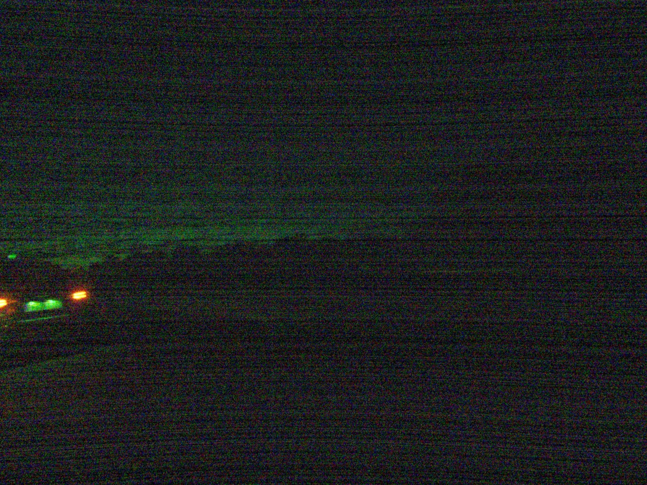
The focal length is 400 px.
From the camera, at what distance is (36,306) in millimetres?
4839

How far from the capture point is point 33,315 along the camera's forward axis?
189 inches

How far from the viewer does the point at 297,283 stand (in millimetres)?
16313

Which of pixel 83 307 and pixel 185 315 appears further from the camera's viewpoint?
pixel 185 315

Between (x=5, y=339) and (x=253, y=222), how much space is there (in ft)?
53.4

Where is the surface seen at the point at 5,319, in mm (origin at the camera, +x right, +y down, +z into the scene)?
(-3930, 918, 4659)

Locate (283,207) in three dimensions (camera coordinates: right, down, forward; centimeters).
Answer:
(-198, -167, 1944)

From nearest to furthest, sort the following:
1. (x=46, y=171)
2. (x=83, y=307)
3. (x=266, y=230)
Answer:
(x=83, y=307) → (x=266, y=230) → (x=46, y=171)

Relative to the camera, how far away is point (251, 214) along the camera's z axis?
68.8 feet

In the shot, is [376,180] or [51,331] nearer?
[51,331]

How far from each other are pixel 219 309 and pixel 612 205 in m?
40.9

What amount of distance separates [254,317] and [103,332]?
2340mm

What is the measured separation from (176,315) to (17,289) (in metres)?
4.38

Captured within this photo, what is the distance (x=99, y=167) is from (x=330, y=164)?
21.0m

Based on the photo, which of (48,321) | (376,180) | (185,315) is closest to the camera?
(48,321)

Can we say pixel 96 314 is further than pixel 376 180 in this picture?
No

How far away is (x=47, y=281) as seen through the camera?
5156mm

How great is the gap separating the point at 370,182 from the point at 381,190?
3.25 metres

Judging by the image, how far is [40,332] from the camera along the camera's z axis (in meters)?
4.77

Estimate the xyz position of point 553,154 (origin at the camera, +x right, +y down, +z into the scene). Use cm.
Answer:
(2426, -891, 4372)

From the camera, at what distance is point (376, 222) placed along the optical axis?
15688mm

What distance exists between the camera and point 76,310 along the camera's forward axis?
5206 millimetres

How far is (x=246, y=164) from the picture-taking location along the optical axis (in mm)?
20882
